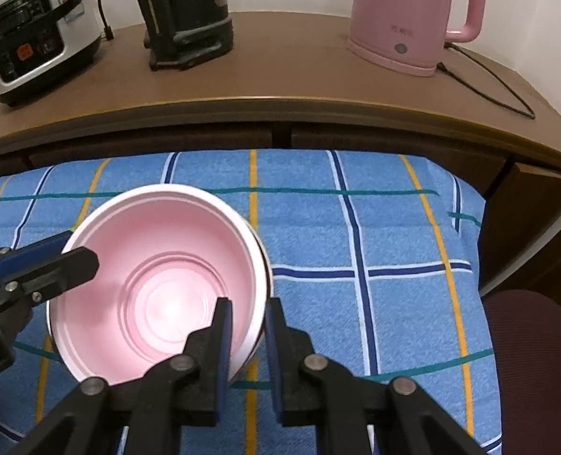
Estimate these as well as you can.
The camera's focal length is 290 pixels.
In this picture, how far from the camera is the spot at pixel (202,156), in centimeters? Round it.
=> Roughly 27 cm.
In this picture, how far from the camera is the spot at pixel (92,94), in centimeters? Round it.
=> Roughly 27 cm.
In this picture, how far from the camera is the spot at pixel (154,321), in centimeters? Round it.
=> Roughly 16 cm.
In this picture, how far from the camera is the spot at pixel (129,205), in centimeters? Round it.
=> Roughly 15 cm.
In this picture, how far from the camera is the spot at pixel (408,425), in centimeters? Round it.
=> Roughly 5 cm.
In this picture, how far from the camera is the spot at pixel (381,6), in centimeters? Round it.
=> Roughly 28 cm.
